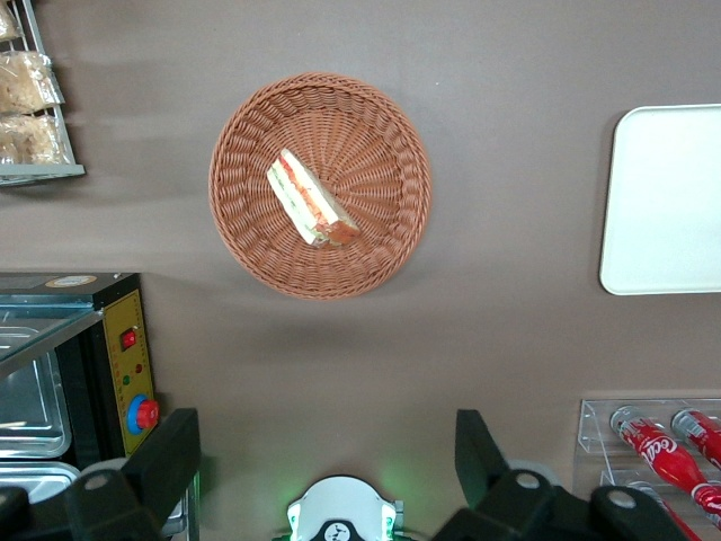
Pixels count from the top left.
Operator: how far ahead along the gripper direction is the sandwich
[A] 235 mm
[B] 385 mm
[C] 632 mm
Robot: B
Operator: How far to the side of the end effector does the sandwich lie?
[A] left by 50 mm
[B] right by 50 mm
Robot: A
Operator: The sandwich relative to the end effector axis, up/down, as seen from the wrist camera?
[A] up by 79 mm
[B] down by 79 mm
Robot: A
